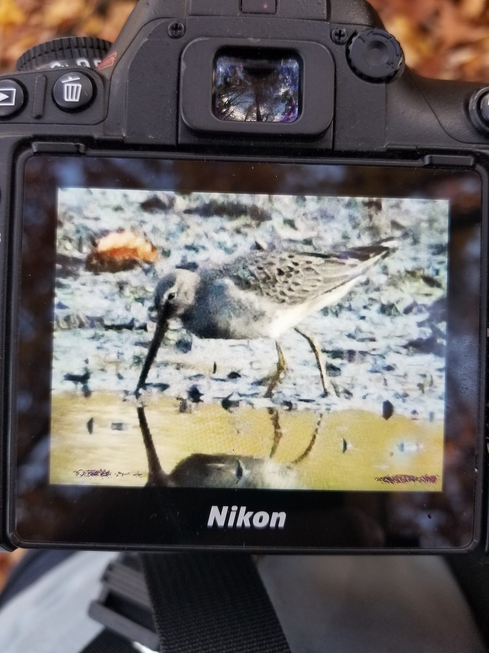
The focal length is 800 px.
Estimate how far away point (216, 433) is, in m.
0.128
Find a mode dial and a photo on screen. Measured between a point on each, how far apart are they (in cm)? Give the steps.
Mode dial: at (64, 54), depth ≈ 13.9 cm
Photo on screen: at (248, 340), depth ≈ 12.8 cm
Gap in the image plane ≈ 5.9 cm
Depth gap = 13.9 − 12.8 = 1.1 cm
Distance = √(gap in the image plane² + depth gap²) = √(5.9² + 1.1²) = 6.0 cm
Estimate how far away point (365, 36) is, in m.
0.127
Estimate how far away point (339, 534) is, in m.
0.131
